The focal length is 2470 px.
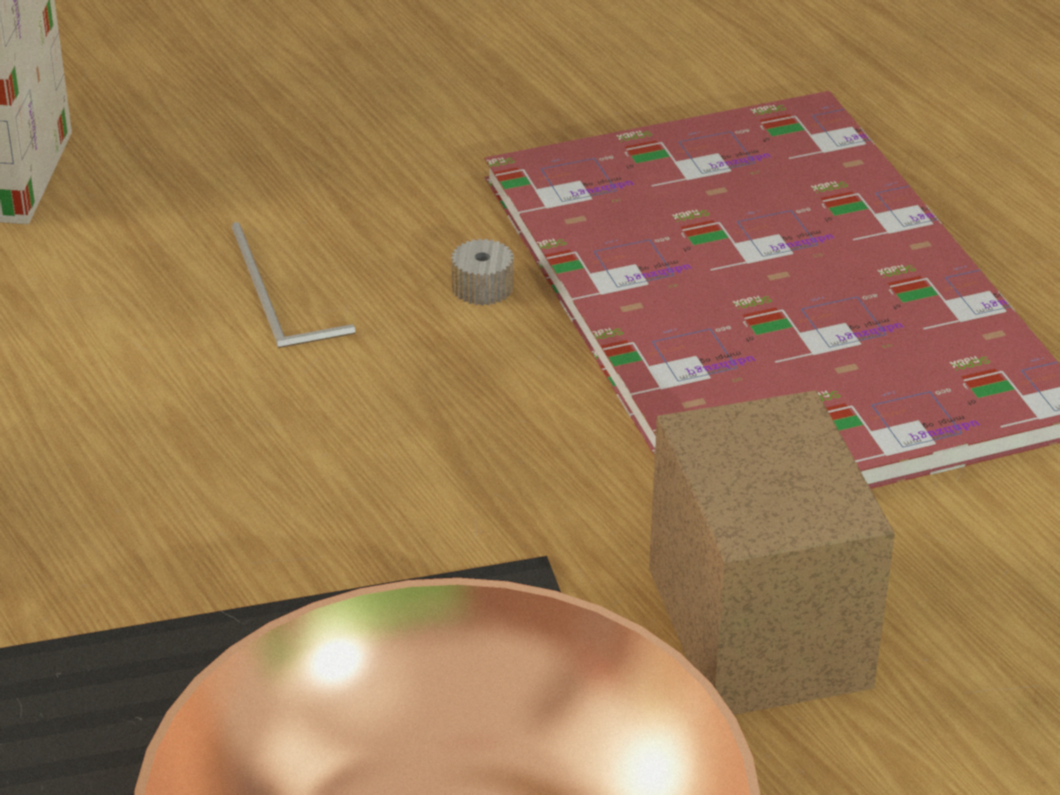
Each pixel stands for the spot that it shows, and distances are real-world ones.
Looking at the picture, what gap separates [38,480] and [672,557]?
24.0 centimetres

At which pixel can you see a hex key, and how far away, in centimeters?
(269, 307), 98.1 centimeters

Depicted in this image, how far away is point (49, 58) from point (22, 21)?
42 millimetres

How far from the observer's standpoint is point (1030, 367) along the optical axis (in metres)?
0.94

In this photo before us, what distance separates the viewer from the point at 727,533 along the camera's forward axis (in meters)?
0.78

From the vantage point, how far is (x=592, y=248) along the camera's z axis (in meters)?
1.00

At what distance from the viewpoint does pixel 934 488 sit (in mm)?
905

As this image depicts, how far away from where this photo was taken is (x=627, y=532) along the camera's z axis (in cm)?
88.6

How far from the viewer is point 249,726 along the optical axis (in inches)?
30.43

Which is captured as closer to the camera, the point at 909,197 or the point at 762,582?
the point at 762,582

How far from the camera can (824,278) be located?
98.6 centimetres

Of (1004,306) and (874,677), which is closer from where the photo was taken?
(874,677)

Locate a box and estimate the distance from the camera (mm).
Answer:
(768,551), 773 mm

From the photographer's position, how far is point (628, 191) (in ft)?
3.39

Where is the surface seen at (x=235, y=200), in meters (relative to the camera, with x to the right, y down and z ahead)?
(-0.124, -0.083, 1.045)

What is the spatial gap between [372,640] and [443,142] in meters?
0.34

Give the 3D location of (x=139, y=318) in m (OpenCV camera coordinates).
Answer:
(-0.155, -0.031, 0.981)

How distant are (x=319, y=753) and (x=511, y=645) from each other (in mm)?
71

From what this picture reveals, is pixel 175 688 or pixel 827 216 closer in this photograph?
pixel 175 688
